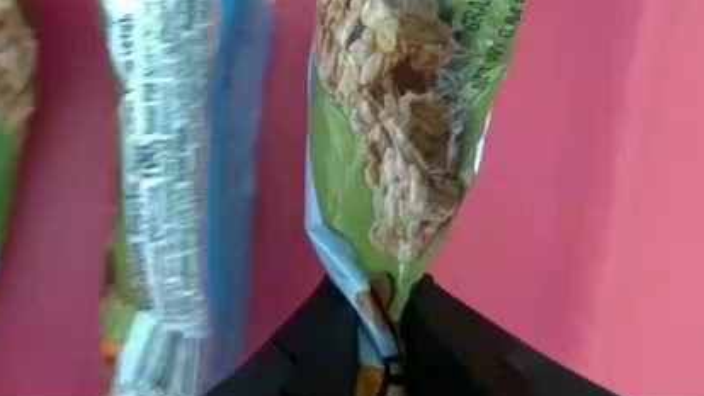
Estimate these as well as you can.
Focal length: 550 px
Of the point at x=636, y=196 and the point at x=99, y=181, the one in front from the camera's view is the point at x=99, y=181.
Of the point at x=451, y=376 and the point at x=701, y=79, the one in front from the camera's view is the point at x=451, y=376.
Of the point at x=638, y=175 and the point at x=446, y=323, the one in front from the camera's view is the point at x=446, y=323.
The distance separating the point at x=636, y=223 and the point at x=451, y=376 is roughly 0.10 meters.
